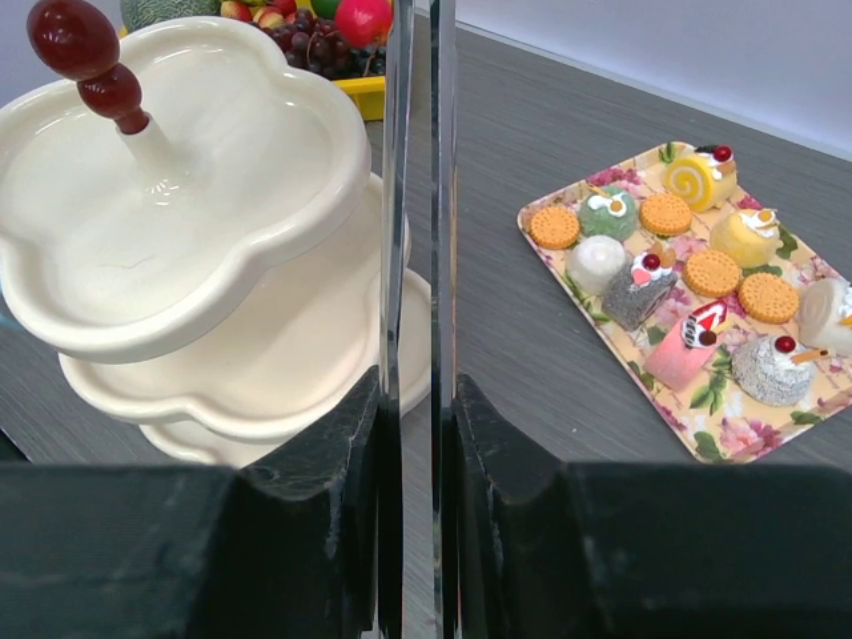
### Which object, the floral tray near (x=723, y=426) or the red knob near (x=72, y=36), has more distance to the camera?
A. the red knob
B. the floral tray
B

### What's the depth to the pink pastry?
A. 38.9 centimetres
B. 77.6 centimetres
A

### Distance, the pink pastry near (x=687, y=346) to the red knob near (x=72, y=36)?
A. 40.2 centimetres
B. 60.0 centimetres
C. 133.7 centimetres
D. 89.5 centimetres
A

